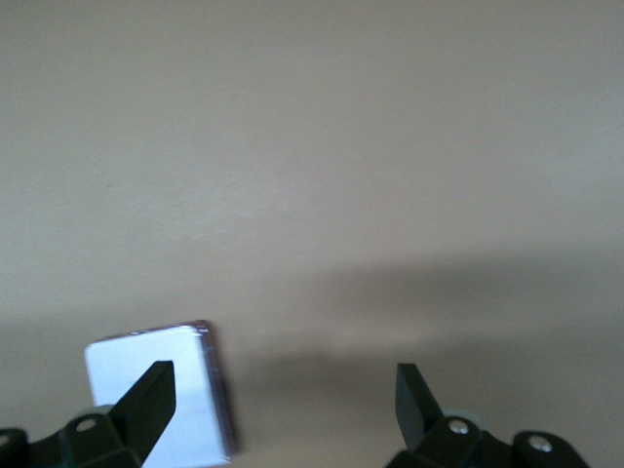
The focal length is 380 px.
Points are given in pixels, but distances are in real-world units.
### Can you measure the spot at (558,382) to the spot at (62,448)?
24.5 centimetres

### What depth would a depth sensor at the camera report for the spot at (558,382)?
22.0 centimetres

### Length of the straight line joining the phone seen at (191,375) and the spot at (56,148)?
17.3 centimetres

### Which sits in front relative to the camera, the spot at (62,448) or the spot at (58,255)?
the spot at (62,448)

